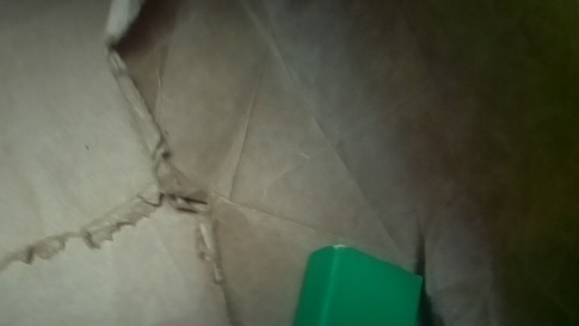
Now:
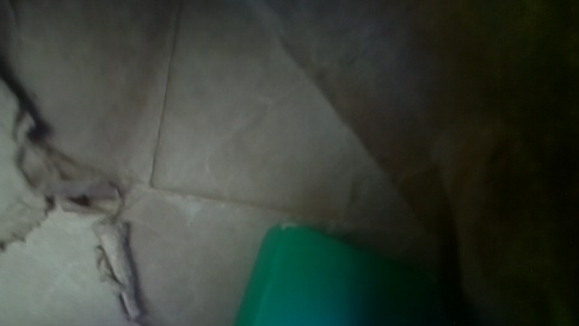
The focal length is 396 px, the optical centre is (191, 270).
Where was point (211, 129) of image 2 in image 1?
[270, 168]
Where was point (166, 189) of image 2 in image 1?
[238, 202]
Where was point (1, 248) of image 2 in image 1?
[117, 228]
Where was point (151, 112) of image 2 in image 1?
[232, 152]
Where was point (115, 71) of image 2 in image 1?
[212, 121]
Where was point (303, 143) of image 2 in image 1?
[327, 186]
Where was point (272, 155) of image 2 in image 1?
[307, 190]
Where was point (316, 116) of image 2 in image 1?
[335, 170]
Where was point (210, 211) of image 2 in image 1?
[265, 221]
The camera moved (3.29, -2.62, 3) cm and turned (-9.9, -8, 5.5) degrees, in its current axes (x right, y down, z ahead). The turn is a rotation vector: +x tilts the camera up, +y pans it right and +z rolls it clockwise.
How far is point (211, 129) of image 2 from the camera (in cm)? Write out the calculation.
In image 1: (270, 168)
Lens distortion: small
With the camera's turn undone = (270, 168) rotated by (9.9, 8, -5.5) degrees = (322, 74)
Shift in x = 322 - 211 = 111 px
Pixels from centre = 322 - 191 = 131 px
Depth = (focal length × move right - pixels from centre × move ahead) / shift = (396 × 3.29 - 131 × 3) / 111 = (1302.84 - 393) / 111 = 909.84 / 111 = 8.2 cm
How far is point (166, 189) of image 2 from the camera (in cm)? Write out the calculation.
In image 1: (238, 202)
Lens distortion: small
With the camera's turn undone = (238, 202) rotated by (9.9, 8, -5.5) degrees = (288, 118)
Shift in x = 288 - 166 = 122 px
Pixels from centre = 288 - 191 = 97 px
Depth = (focal length × move right - pixels from centre × move ahead) / shift = (396 × 3.29 - 97 × 3) / 122 = (1302.84 - 291) / 122 = 1011.84 / 122 = 8.3 cm
